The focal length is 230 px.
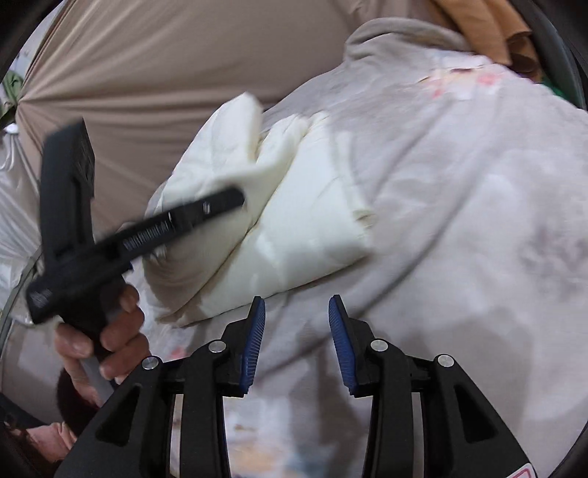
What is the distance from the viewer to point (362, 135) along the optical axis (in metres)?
0.298

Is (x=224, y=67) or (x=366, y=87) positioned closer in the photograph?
(x=366, y=87)

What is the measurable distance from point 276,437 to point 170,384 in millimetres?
105

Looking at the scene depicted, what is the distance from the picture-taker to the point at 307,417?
11.6cm

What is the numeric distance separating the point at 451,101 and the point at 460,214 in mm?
225

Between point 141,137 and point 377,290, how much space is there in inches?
33.94

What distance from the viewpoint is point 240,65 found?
1.649 feet

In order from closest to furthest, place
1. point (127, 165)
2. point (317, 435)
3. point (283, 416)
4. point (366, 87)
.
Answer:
point (317, 435), point (283, 416), point (366, 87), point (127, 165)

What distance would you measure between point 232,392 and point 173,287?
12.5 cm

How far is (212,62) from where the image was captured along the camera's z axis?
47.7 centimetres

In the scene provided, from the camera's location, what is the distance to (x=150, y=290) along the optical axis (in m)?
0.164

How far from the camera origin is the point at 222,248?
6.32 inches

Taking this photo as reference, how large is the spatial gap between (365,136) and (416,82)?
0.208 m

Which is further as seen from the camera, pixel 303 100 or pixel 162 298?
pixel 303 100

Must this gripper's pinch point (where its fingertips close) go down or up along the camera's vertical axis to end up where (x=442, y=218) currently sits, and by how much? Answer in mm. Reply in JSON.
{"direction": "up", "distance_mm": 57}

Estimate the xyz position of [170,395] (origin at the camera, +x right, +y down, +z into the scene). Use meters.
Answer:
(-0.044, 0.054, 0.060)

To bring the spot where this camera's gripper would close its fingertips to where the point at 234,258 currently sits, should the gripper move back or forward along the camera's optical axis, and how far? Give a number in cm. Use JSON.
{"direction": "forward", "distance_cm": 4.0}

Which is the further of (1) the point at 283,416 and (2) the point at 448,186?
(2) the point at 448,186

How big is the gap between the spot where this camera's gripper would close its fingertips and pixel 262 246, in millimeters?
54

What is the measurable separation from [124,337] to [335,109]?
0.494 meters

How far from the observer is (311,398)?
0.125 m

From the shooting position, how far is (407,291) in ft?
0.439

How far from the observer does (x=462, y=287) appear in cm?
11.1

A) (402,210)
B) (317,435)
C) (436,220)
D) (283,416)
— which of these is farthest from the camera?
(402,210)

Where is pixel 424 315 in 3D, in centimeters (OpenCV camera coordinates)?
(7.9, 4.2, 11.8)

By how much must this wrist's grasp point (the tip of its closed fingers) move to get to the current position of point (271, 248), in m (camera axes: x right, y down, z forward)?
(-0.017, -0.034, 0.031)

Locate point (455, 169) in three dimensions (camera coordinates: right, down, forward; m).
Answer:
(0.148, -0.070, 0.163)
